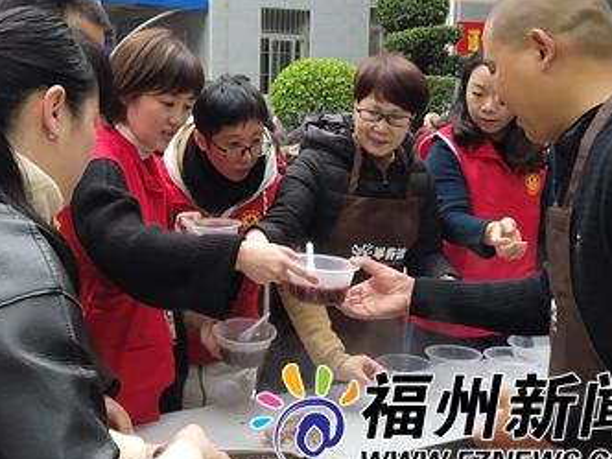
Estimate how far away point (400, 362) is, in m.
2.002
